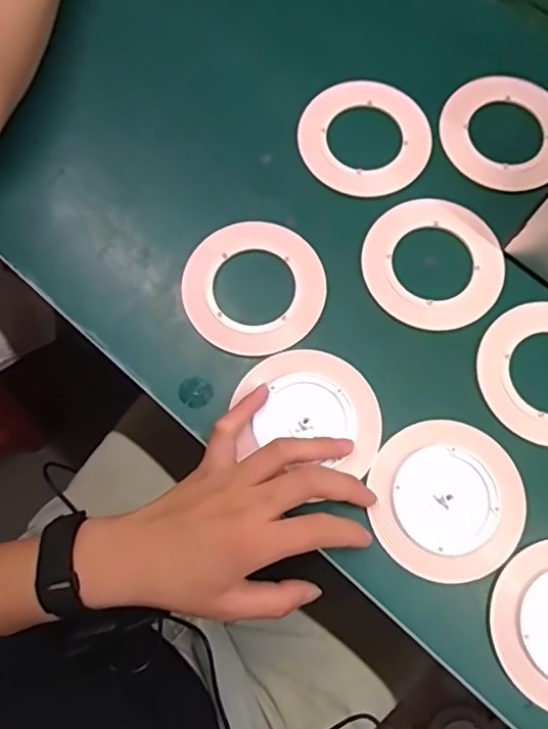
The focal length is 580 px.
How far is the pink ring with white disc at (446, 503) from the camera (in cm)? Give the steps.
Endpoints: (446, 420), (446, 584)
True span: about 10.8 cm
Span in pixels = 584 - 420 = 164 px
Depth = focal length * true span / span in pixels = 580 * 10.8 / 164 = 38.2 cm
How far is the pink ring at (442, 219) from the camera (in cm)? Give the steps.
Endpoints: (360, 263), (504, 263)
True span: about 10.6 cm
Span in pixels = 504 - 360 = 144 px
Depth = focal length * true span / span in pixels = 580 * 10.6 / 144 = 42.7 cm
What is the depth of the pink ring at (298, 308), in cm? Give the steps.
Endpoints: (181, 289), (326, 289)
True span: about 10.6 cm
Span in pixels = 326 - 181 = 145 px
Depth = focal length * true span / span in pixels = 580 * 10.6 / 145 = 42.4 cm
